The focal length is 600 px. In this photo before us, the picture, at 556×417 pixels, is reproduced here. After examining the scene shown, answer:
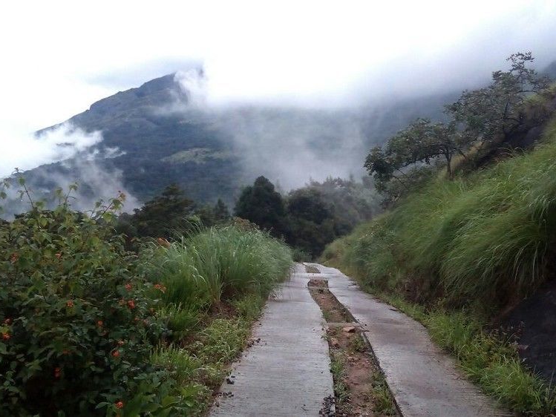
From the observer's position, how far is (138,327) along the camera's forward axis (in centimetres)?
379

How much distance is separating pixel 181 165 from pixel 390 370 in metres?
36.5

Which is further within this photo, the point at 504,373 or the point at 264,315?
the point at 264,315

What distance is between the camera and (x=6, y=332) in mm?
3219

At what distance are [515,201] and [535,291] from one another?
1222 millimetres

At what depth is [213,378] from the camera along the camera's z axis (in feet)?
15.7

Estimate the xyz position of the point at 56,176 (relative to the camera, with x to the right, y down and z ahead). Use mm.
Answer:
(-6803, -992, 18608)

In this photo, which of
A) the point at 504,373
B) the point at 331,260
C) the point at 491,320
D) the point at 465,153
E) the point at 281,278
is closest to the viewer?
the point at 504,373

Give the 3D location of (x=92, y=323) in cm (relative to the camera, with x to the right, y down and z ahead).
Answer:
(-111, 68, 361)

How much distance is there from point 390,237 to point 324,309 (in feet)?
10.2

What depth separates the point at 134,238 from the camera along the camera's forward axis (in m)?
6.50

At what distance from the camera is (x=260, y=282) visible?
8550mm

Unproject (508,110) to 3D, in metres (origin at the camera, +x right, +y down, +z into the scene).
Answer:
(4.79, -2.03, 12.17)

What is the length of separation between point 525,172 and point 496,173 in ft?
5.45

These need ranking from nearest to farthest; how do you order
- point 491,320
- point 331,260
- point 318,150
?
1. point 491,320
2. point 331,260
3. point 318,150

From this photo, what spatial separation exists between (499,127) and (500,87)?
3.11 ft

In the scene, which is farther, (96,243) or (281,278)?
(281,278)

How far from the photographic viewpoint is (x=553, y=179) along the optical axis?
5.39m

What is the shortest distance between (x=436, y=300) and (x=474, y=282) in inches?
68.4

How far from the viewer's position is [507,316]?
5.40m

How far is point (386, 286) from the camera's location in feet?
36.5

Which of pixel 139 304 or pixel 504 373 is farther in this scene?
pixel 504 373

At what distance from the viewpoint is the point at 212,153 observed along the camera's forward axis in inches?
1939
